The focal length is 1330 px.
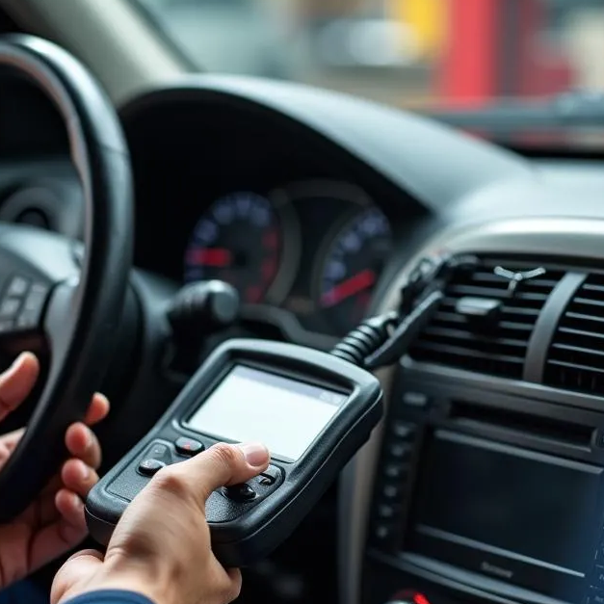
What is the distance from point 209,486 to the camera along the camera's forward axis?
0.86 metres

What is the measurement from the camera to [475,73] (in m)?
3.70

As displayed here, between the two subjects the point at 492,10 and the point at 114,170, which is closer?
the point at 114,170

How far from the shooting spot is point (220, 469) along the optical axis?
0.88 metres

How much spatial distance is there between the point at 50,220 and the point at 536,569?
937 millimetres

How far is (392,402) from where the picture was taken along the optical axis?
1.37 m

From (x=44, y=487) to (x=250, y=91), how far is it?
0.60 m

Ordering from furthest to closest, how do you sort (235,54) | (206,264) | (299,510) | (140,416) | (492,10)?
(492,10), (235,54), (206,264), (140,416), (299,510)

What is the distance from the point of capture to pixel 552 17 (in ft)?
12.9

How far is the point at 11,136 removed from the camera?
211 cm

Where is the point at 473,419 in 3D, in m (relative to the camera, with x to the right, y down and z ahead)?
(0.17, 0.12, 1.30)

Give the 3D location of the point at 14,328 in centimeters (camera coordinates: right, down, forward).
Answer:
(-28, 3, 130)

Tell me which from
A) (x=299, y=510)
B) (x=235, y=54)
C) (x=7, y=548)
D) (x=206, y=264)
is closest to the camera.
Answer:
(x=299, y=510)

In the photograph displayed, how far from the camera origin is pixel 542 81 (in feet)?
12.5

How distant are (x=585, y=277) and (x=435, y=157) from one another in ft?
1.18

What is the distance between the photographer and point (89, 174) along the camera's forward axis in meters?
1.18

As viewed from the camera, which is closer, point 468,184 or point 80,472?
point 80,472

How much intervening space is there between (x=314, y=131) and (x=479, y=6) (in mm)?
2367

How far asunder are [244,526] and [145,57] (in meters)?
1.17

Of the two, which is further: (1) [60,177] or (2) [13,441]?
(1) [60,177]

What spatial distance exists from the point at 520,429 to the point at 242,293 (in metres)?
0.61

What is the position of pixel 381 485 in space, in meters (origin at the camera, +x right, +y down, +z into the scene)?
(0.08, 0.19, 1.36)

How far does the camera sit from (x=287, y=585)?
168 cm
